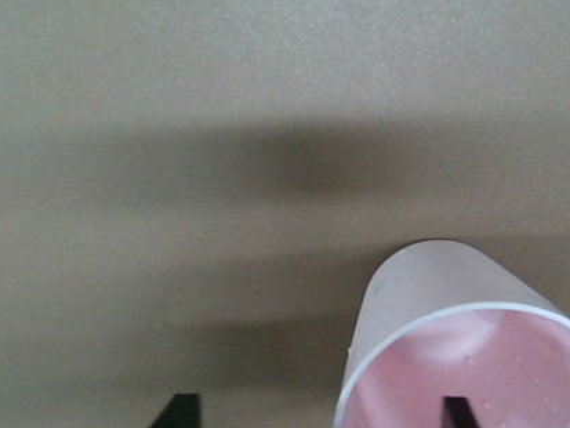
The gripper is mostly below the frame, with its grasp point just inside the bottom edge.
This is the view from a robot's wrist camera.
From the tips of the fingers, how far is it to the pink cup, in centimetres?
~7.4 cm.
